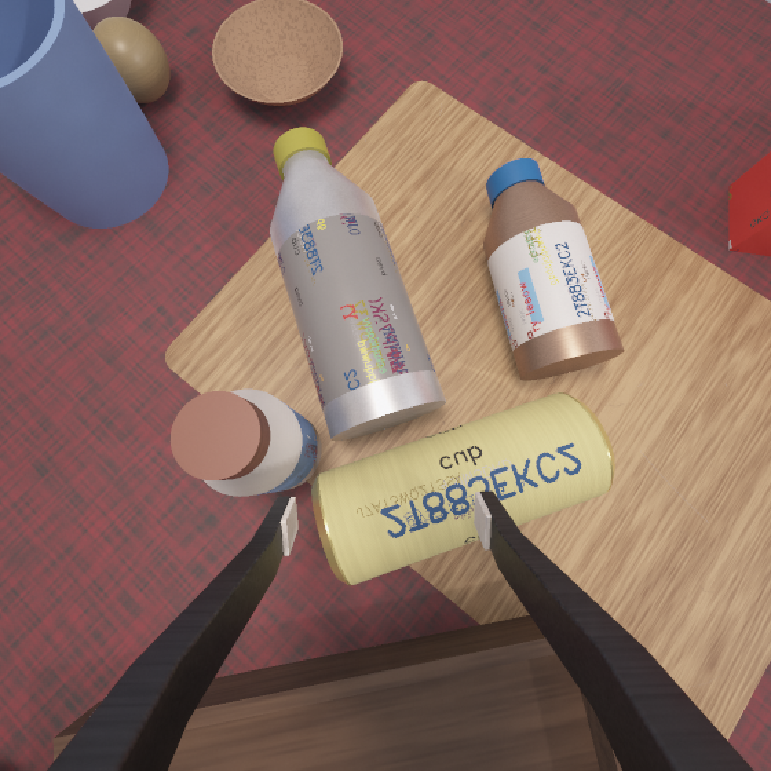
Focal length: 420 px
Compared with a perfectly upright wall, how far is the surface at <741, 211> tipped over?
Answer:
0 deg
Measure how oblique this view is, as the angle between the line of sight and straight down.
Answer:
12 deg
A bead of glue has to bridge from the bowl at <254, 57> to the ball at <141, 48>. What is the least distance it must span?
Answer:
0.030 m
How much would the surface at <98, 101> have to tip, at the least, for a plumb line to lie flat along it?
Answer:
1 deg
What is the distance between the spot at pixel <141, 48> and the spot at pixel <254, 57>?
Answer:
0.069 m
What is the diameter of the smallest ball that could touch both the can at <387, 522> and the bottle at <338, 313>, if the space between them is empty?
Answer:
0.013 m
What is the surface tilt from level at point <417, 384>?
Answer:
33 deg
